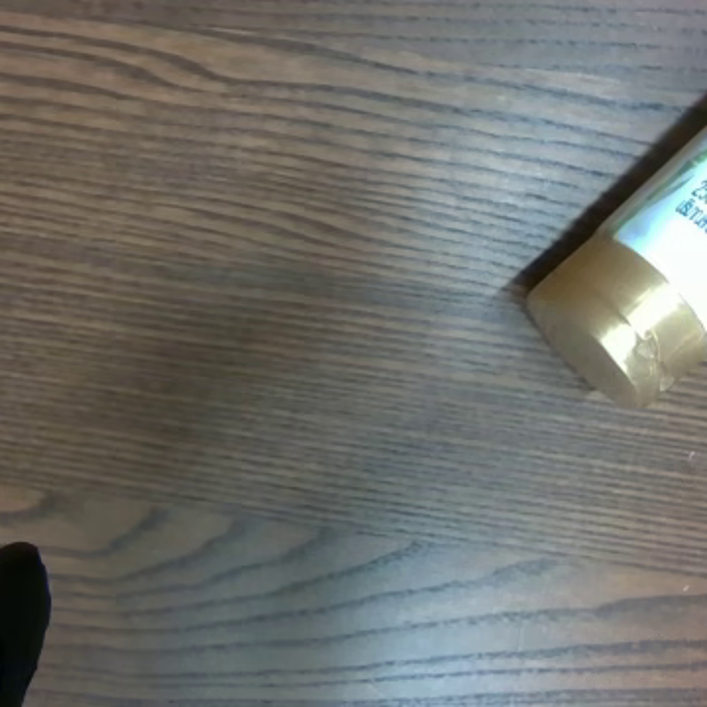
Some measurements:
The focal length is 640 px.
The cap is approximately 45 millimeters in width.
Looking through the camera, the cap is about 171 millimeters away.
